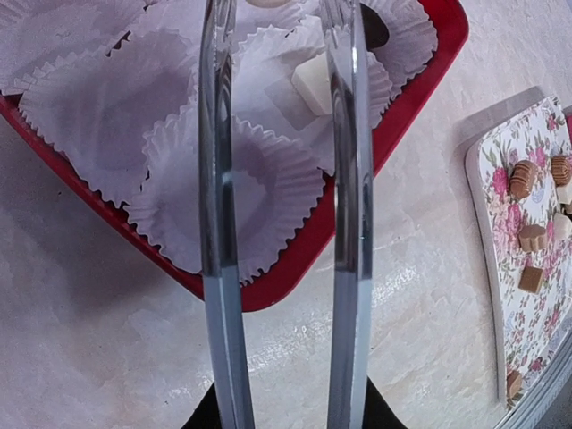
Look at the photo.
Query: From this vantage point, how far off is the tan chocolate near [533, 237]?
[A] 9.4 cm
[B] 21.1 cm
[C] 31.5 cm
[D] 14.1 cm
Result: B
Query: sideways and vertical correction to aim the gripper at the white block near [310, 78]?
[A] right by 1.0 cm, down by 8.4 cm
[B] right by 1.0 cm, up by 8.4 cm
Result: B
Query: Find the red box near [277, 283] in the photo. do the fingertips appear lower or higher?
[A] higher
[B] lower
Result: B
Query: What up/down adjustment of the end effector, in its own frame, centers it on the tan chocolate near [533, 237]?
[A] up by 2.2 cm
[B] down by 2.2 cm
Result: B
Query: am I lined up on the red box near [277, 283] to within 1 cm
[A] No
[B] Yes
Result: A
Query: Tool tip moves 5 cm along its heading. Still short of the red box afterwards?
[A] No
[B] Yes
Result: A
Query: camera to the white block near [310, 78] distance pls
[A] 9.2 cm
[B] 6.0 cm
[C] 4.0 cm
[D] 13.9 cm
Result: D
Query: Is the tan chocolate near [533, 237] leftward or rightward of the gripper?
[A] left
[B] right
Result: B
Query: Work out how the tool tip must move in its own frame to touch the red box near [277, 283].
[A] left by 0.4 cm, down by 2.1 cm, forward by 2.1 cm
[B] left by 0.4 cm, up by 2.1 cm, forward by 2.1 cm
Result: B
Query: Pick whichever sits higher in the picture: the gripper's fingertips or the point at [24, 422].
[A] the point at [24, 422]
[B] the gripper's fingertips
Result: B
